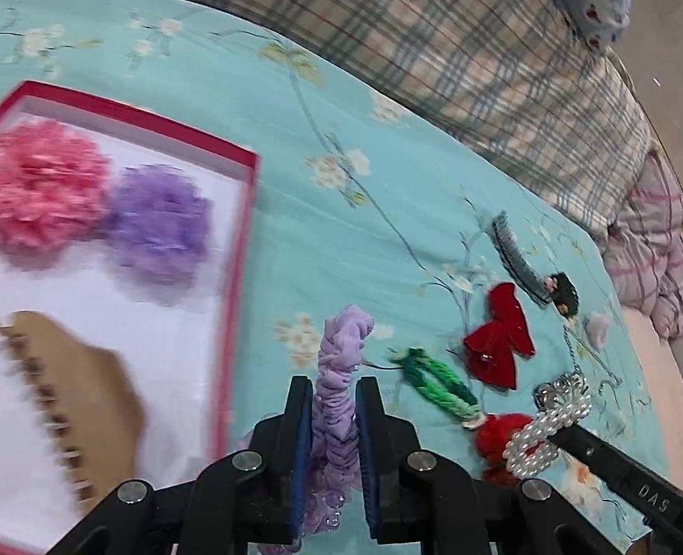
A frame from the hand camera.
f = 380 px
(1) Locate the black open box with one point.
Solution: not in the image
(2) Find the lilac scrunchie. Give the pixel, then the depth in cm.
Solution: x=337, y=380, 10.6 cm
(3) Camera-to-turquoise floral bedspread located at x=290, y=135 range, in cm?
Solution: 34.0 cm
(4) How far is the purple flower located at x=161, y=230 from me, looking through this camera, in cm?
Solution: 20.7 cm
